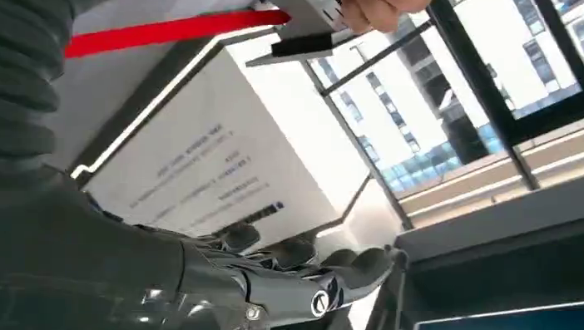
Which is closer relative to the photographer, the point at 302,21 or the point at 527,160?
the point at 302,21

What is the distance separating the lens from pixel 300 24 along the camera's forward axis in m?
1.087

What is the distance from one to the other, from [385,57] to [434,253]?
1761 millimetres

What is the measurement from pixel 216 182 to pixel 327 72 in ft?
4.803

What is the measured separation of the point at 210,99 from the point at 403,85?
1677mm

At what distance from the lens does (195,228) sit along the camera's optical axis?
11.481 ft

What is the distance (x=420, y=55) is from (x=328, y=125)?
98.9cm

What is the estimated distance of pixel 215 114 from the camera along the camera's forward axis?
2998mm

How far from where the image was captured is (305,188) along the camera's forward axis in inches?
113.81

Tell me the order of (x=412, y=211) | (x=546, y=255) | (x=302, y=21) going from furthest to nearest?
1. (x=412, y=211)
2. (x=546, y=255)
3. (x=302, y=21)

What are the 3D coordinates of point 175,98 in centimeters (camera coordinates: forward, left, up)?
(310.0, 99.2, 57.0)

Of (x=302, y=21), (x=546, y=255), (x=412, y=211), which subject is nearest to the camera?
(x=302, y=21)

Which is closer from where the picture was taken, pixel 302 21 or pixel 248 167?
pixel 302 21

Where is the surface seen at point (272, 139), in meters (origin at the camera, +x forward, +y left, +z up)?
(2.862, 0.153, 0.204)

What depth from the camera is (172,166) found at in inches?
132.33

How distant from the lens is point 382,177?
352.3 cm

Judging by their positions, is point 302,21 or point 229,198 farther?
point 229,198

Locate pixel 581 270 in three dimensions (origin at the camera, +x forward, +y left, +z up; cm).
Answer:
(242.7, -200.5, -73.3)

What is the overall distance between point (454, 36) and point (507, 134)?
0.876 meters

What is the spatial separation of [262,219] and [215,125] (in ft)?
2.948

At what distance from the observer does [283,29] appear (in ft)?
3.672

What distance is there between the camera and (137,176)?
11.744 ft

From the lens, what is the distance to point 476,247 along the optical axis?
9.366 feet
